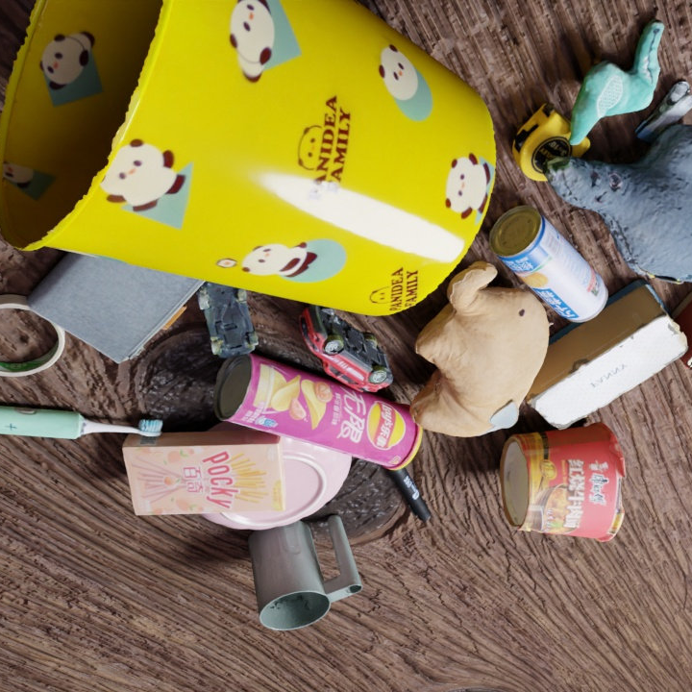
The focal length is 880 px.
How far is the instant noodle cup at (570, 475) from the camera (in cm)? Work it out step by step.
Edge pixels: (499, 475), (624, 475)
Physical size across the view ≈ 14.5 cm
Size in the image = 624 - 499 = 125 px
Distance = focal length * physical size / size in the image = 880 * 14.5 / 125 = 102.1 cm
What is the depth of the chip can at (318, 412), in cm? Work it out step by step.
Edge pixels: (216, 380), (421, 441)
Physical size across the view ≈ 21.3 cm
Size in the image = sqrt((421 - 216)^2 + (441 - 380)^2) = 214 px
Distance = focal length * physical size / size in the image = 880 * 21.3 / 214 = 87.6 cm
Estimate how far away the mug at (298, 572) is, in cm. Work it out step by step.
Edge pixels: (254, 587), (356, 564)
Physical size across the view ≈ 12.3 cm
Size in the image = sqrt((356 - 254)^2 + (587 - 564)^2) = 105 px
Distance = focal length * physical size / size in the image = 880 * 12.3 / 105 = 103.1 cm
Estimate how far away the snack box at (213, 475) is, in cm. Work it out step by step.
Edge pixels: (126, 471), (282, 466)
Physical size across the view ≈ 15.8 cm
Size in the image = sqrt((282 - 126)^2 + (471 - 466)^2) = 156 px
Distance = focal length * physical size / size in the image = 880 * 15.8 / 156 = 89.1 cm
